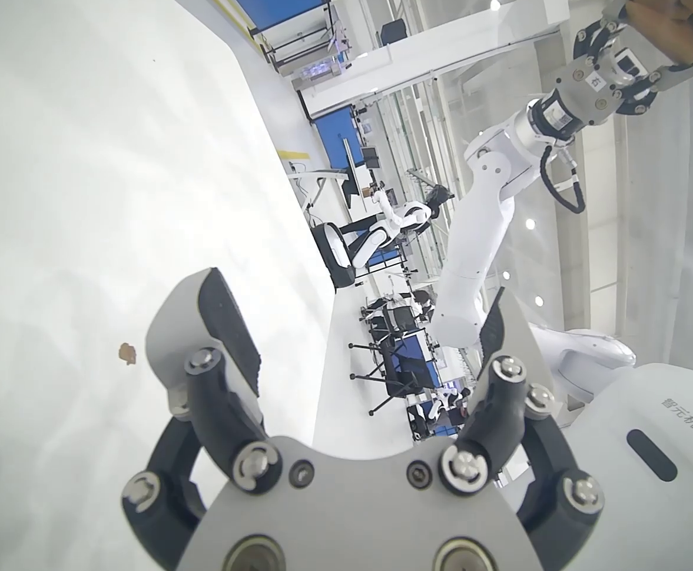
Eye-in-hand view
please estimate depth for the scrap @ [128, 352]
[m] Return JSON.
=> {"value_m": 0.175}
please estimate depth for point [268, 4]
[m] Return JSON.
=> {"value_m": 2.978}
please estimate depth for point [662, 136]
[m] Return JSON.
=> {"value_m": 2.534}
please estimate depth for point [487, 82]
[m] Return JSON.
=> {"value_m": 4.530}
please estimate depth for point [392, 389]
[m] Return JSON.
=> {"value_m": 3.148}
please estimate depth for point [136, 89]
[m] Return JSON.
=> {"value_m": 0.249}
